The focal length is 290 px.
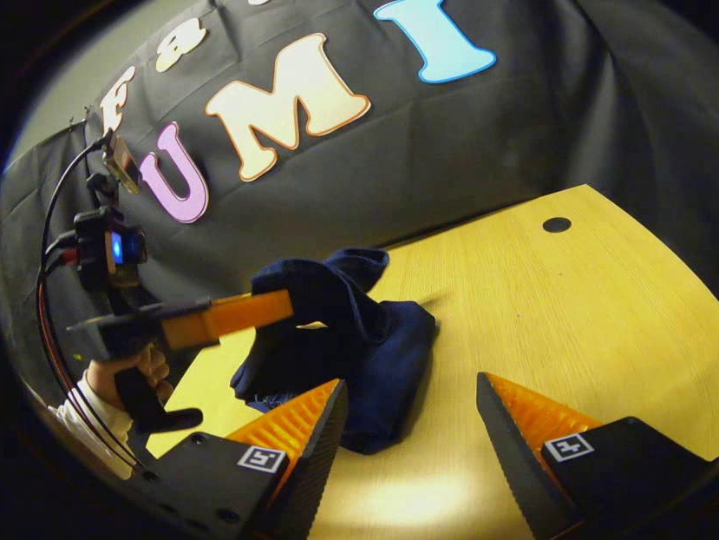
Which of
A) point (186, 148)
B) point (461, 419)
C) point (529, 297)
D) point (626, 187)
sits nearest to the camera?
point (461, 419)

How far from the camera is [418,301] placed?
480 millimetres

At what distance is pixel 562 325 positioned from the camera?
0.907 ft

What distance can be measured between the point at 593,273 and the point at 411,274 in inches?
13.77

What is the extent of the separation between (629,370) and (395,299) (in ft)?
1.346

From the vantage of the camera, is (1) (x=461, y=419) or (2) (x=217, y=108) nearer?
(1) (x=461, y=419)

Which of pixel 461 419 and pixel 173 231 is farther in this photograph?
pixel 173 231

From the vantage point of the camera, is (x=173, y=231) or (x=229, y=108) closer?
(x=229, y=108)

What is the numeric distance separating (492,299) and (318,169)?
1.660ft

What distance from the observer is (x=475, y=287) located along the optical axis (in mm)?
432

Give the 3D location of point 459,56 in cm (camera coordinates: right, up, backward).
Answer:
(19.3, 54.2, -42.1)

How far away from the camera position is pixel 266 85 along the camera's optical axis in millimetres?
531

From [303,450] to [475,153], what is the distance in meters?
0.661

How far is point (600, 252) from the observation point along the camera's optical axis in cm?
32.5

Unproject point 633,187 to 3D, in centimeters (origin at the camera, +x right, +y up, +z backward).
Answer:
(75.3, 26.8, -46.5)

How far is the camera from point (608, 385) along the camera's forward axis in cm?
17.6

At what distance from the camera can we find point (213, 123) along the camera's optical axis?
60.2 cm

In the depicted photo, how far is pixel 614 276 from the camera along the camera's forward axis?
0.274 m

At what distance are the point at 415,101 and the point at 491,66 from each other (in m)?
0.212

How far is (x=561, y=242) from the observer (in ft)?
1.307

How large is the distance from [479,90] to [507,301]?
51.8 centimetres

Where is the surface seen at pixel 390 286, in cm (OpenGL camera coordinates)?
(6.3, -3.7, -56.7)

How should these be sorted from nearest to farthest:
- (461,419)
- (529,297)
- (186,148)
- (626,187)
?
(461,419) → (529,297) → (626,187) → (186,148)
